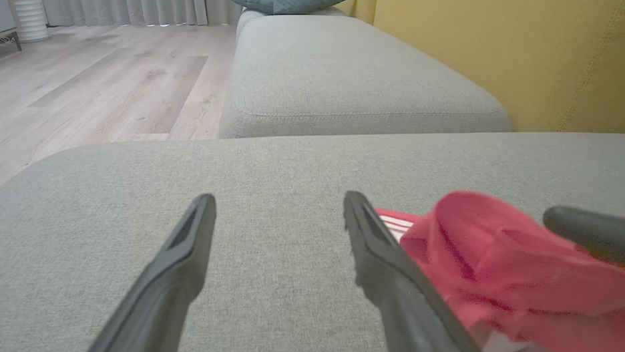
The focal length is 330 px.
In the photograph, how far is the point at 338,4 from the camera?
1788 mm

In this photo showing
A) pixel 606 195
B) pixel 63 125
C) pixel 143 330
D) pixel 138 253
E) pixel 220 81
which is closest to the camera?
pixel 143 330

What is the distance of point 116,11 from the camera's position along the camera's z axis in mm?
3126

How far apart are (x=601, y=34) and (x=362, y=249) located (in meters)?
0.69

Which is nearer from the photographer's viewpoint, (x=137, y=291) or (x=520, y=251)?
(x=137, y=291)

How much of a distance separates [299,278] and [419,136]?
30.0 cm

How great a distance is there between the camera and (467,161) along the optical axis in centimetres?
37.0

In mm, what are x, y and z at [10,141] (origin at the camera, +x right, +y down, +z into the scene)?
(-1126, -130, 1084)

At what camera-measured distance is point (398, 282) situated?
7.7 cm

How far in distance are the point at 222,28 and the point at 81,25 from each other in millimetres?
1530

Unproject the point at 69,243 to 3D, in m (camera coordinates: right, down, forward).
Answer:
(-0.194, 0.054, 0.239)

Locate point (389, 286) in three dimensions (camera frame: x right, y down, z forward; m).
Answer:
(0.018, 0.026, 0.079)

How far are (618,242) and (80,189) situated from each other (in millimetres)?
381

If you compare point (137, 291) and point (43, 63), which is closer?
point (137, 291)

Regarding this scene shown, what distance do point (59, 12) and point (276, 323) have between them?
4.22 metres

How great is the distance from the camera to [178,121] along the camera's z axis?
130.4 cm

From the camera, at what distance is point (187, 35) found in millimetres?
2841

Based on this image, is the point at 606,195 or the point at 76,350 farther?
the point at 606,195

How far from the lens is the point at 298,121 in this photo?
1.905 feet

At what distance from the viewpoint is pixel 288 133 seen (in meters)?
0.58

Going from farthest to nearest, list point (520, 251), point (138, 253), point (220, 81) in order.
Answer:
point (220, 81) > point (138, 253) > point (520, 251)

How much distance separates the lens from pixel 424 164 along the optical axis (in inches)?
14.21

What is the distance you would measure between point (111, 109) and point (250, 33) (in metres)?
0.75
